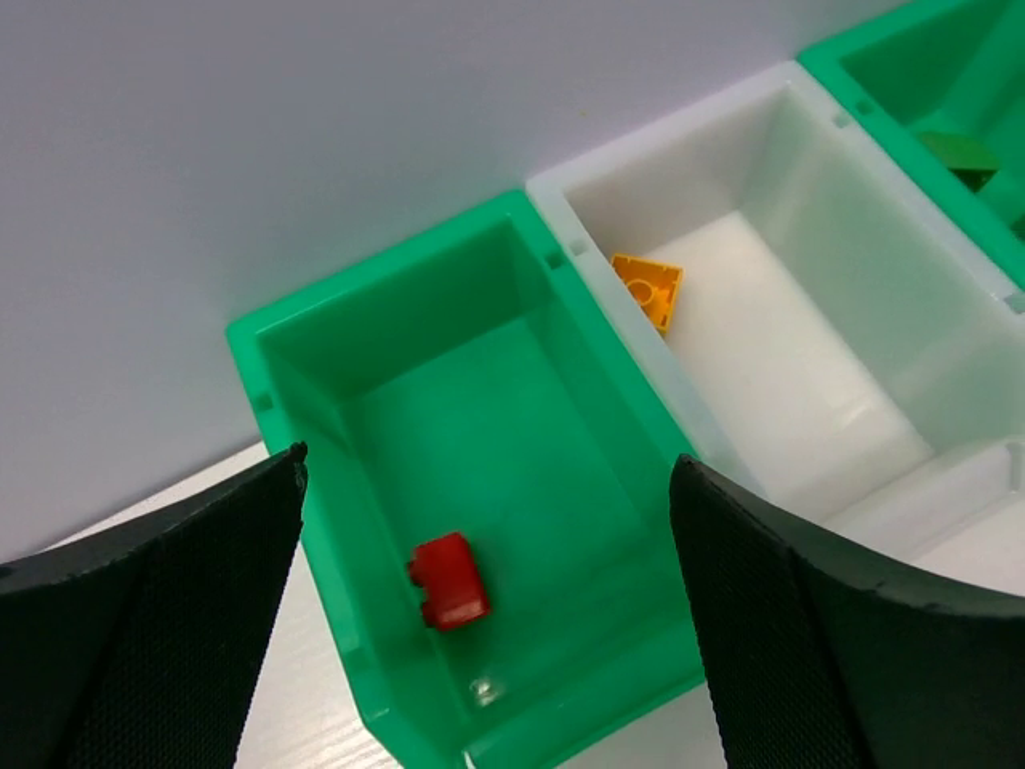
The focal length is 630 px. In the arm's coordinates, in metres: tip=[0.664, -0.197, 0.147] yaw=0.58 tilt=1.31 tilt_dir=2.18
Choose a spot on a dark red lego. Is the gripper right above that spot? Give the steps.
Dark red lego: at (442, 567)
Where the gripper would land: (527, 551)
Offset right in the image ≈ -0.029 m
Offset up in the image ≈ -0.011 m
Image right, in the arm's axes = (cos(yaw), sin(yaw)) = (cos(0.58), sin(0.58)) = (0.836, 0.548)
Image up, in the arm's axes = (-sin(yaw), cos(yaw)) = (-0.548, 0.836)
Move = offset right × image right + offset up × image up = -0.029 × (0.836, 0.548) + (-0.011) × (-0.548, 0.836) = (-0.018, -0.025) m
Target = tip + move = (0.664, -0.197) + (-0.018, -0.025) = (0.646, -0.222) m
Length of the move = √((-0.018)² + (-0.025)²) = 0.031 m
Lined up (within 0.02 m)? 0.031 ≥ 0.02, so no
